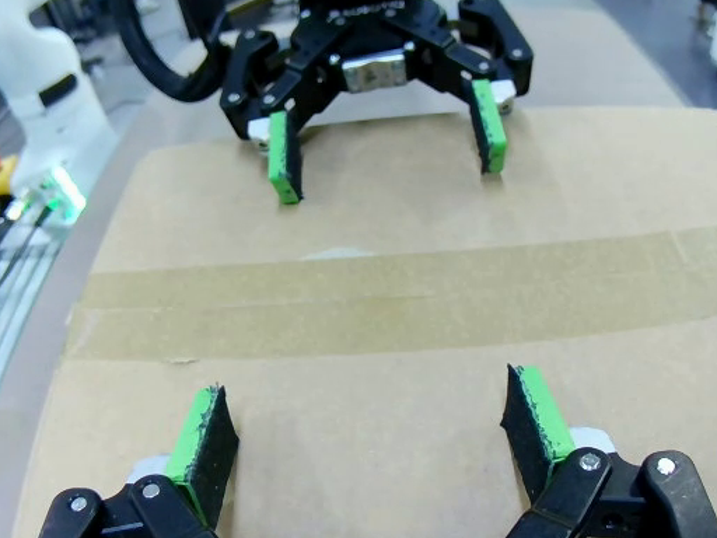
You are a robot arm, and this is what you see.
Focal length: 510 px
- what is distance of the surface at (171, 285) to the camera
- The camera is 19.8 centimeters from the surface at (171, 285).
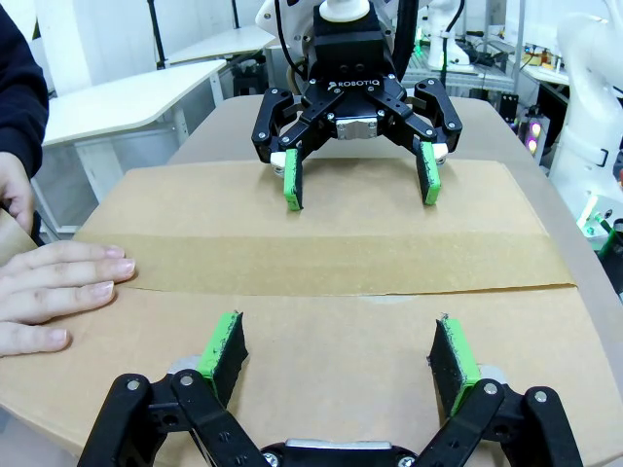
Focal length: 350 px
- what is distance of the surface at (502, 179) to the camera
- The camera is 24.5 centimeters from the surface at (502, 179).
